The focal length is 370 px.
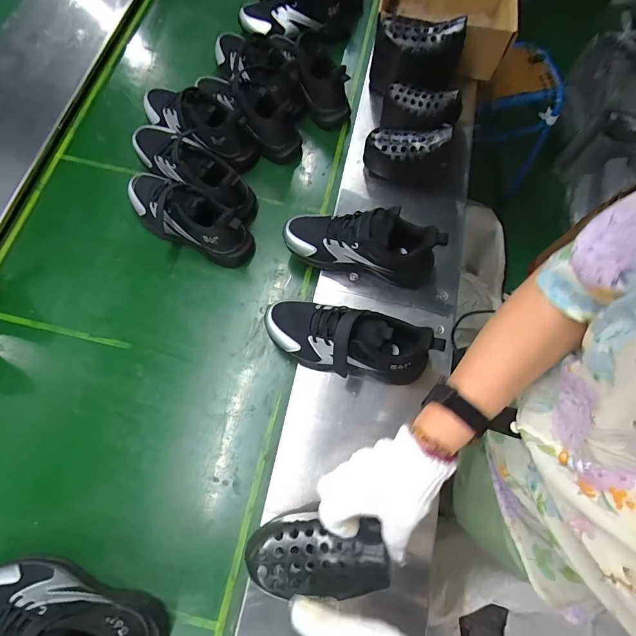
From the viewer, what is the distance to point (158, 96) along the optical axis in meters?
0.706

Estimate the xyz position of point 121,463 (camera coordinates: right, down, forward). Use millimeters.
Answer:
(-290, 214, 543)

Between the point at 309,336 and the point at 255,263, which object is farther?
the point at 255,263

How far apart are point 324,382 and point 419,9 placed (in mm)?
887

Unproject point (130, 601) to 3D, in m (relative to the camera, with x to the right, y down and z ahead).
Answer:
(-0.238, 0.361, 0.470)

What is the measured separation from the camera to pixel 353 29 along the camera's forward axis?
2.763ft

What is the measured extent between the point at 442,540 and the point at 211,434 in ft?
2.009

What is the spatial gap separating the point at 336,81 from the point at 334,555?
75.3cm

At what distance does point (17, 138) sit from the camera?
765mm

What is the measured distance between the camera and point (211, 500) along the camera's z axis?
1.741 feet

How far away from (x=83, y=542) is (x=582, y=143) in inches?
76.04

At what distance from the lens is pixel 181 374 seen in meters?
0.591

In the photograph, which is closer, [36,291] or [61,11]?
[36,291]

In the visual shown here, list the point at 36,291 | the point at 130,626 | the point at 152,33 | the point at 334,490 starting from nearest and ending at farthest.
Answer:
the point at 334,490 < the point at 130,626 < the point at 36,291 < the point at 152,33

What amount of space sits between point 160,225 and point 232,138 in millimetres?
212

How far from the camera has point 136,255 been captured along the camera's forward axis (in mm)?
663

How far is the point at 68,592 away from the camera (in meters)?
0.450

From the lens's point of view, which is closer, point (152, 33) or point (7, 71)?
point (7, 71)

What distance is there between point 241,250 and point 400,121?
1.215ft

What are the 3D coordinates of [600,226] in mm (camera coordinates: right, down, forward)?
(224, -72, 293)

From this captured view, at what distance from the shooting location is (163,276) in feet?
2.140

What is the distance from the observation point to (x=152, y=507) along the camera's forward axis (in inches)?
20.68

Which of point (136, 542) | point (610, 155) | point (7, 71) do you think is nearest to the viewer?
point (136, 542)
